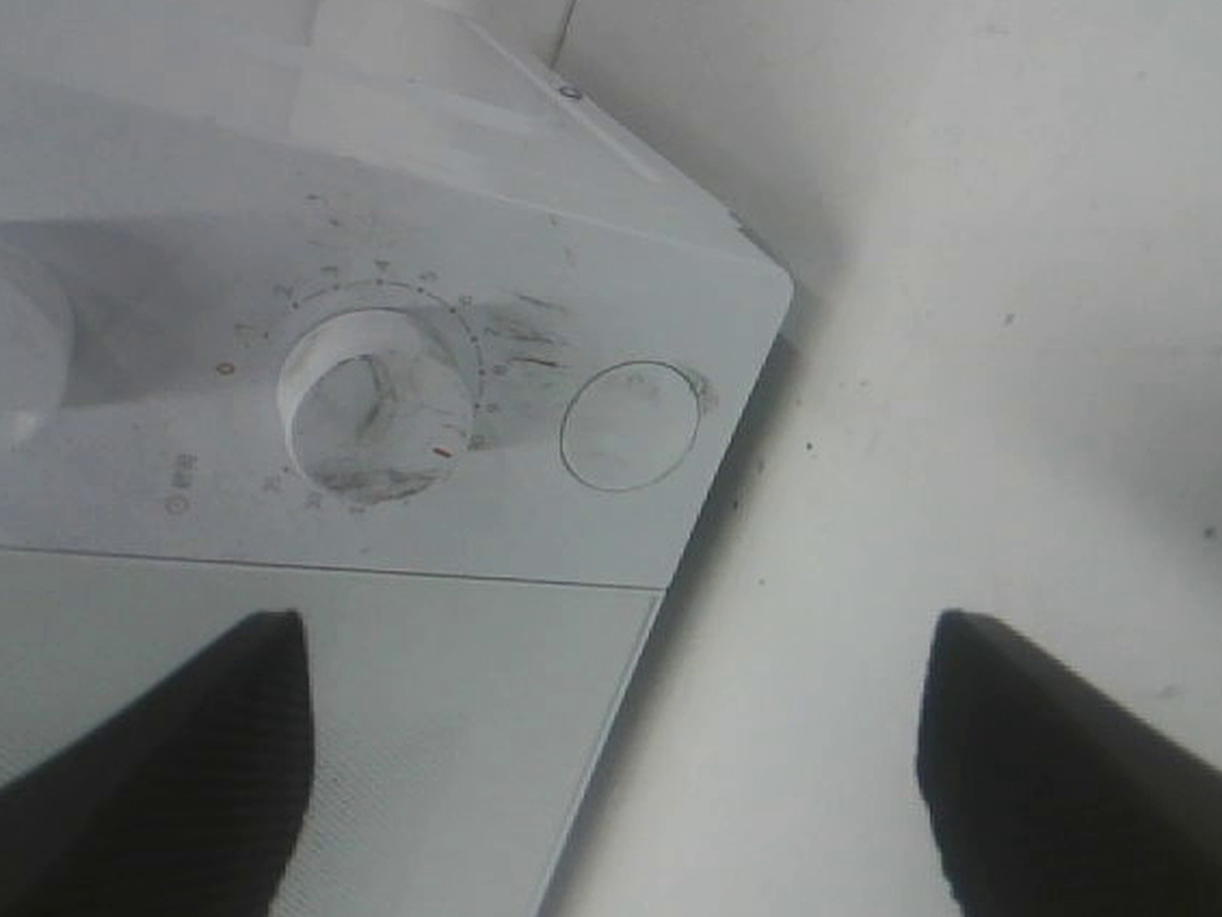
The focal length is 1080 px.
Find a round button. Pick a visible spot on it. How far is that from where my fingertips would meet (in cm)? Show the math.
Where the fingertips would meet: pixel (615, 691), depth ~ 12.0 cm
Round button: pixel (630, 424), depth ~ 25.6 cm
Ahead = object depth - fingertip depth = 25.6 - 12.0 = 13.6 cm
Right of the fingertips ~ 0.4 cm
Down from the fingertips ~ -2.8 cm
Total distance = sqrt(ahead**2 + right**2 + down**2) = sqrt(13.6**2 + 0.4**2 + (-2.8)**2) = 13.9 cm
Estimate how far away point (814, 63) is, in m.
0.295
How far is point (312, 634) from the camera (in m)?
0.253
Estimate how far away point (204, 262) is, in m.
0.203
